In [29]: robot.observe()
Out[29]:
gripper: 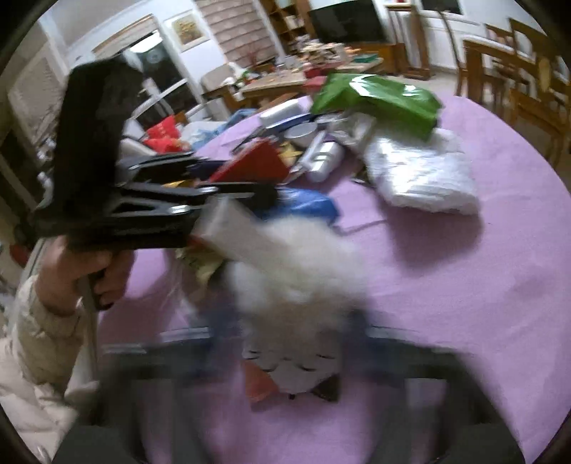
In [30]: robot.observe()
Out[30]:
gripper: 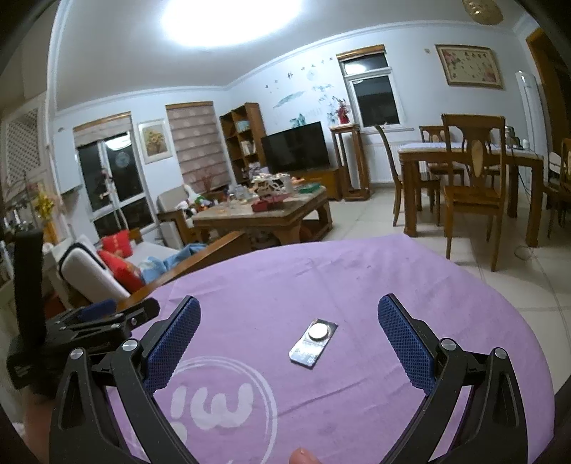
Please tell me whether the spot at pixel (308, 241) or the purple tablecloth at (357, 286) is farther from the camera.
the spot at pixel (308, 241)
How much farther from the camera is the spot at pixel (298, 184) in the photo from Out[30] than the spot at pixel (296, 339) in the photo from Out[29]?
219.3 cm
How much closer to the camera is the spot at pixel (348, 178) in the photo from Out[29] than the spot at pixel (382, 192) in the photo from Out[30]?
299.4 cm
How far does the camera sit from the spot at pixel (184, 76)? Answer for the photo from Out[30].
285.7 cm
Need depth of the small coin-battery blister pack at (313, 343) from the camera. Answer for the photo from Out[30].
20.0 cm
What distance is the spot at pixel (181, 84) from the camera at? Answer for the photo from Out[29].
255.9 cm
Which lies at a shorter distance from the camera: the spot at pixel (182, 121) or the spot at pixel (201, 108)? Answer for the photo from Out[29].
the spot at pixel (182, 121)
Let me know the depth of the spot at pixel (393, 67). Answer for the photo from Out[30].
231.5 cm
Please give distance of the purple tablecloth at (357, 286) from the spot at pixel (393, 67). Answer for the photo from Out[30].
371.3 cm
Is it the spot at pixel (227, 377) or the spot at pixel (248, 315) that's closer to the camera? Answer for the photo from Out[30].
the spot at pixel (227, 377)
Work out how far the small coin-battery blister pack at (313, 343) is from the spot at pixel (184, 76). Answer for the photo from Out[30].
444.3 cm
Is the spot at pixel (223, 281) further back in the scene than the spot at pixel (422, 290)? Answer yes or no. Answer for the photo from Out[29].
yes
